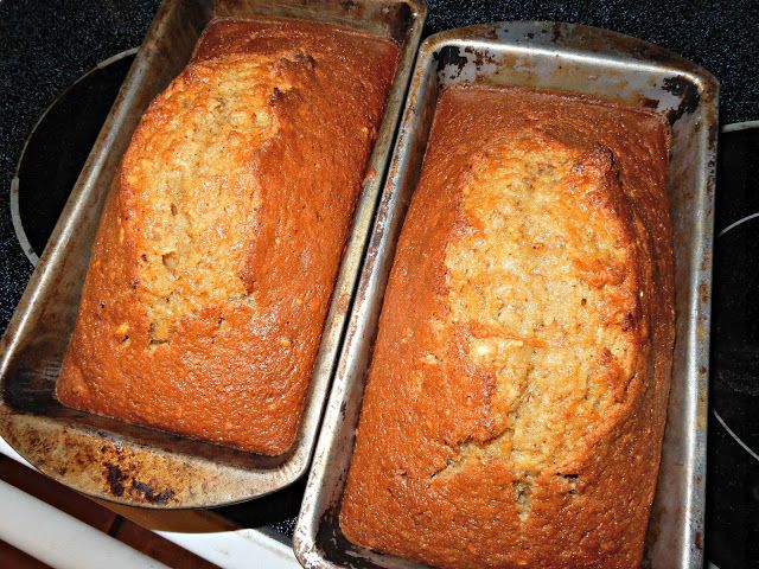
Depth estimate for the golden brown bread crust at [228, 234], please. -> roughly 0.378 metres
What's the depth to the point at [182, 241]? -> roughly 0.382 metres
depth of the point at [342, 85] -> roughly 0.425 metres
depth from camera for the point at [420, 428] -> roughly 0.364 metres
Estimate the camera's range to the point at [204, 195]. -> roughly 0.382 metres
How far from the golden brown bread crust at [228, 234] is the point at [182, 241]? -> roughly 0.022 metres
